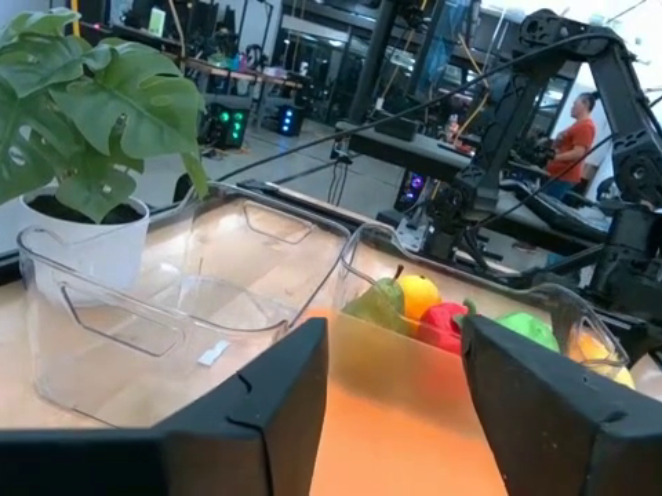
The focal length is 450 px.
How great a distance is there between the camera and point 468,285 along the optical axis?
71.5 centimetres

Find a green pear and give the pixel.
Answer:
[382,298]

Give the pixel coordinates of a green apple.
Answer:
(524,331)

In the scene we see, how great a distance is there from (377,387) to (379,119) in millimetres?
986

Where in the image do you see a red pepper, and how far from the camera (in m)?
(450,320), 0.390 m

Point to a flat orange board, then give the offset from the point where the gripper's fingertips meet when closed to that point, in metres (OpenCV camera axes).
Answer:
[399,412], offset (0.043, 0.119, 0.265)

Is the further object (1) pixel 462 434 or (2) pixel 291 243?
(2) pixel 291 243

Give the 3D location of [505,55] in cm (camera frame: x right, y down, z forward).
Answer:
(25.7, -28.3, 64.3)

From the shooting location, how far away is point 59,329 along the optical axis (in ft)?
1.111

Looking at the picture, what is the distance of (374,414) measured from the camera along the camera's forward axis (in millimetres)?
364

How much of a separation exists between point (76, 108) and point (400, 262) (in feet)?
1.752

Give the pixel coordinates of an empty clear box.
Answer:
[156, 298]

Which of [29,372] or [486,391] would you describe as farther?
[29,372]

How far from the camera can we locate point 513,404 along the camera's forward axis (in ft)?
0.251

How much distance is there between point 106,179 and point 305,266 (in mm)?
334

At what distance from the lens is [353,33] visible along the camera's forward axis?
4.509 meters

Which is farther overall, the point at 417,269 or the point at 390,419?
the point at 417,269

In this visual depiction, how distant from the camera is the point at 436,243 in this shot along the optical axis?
75.6 centimetres

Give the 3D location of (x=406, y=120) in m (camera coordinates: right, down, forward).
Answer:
(0.210, -0.355, 1.235)

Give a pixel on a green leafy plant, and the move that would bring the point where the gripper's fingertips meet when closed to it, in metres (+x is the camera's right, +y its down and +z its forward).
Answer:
(53,102), offset (-0.190, -0.112, 0.180)

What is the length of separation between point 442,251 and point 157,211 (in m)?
0.449

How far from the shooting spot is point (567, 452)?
0.199 ft

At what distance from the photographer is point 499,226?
1.122 m
